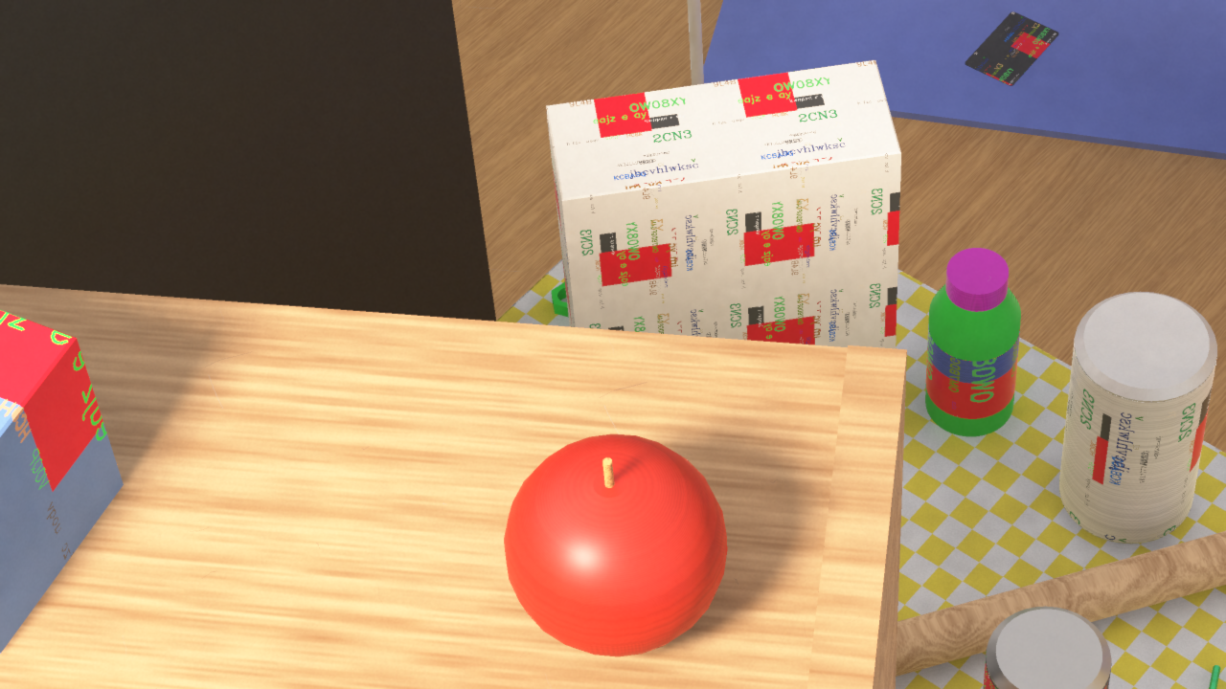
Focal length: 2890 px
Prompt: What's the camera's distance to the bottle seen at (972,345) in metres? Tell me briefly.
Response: 1.41 m from the camera.

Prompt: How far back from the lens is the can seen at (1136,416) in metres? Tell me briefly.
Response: The can seen at (1136,416) sits about 1.34 m away.

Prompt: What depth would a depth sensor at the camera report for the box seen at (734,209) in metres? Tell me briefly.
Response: Around 1.32 m.

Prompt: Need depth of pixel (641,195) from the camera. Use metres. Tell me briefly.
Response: The depth is 1.31 m.

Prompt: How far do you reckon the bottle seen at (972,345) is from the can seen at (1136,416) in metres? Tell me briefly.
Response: approx 0.11 m

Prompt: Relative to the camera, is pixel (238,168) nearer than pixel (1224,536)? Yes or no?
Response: No.

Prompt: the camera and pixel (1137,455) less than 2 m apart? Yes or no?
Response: Yes.

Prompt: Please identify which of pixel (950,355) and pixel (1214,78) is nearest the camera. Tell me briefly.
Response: Pixel (950,355), by the look of it.

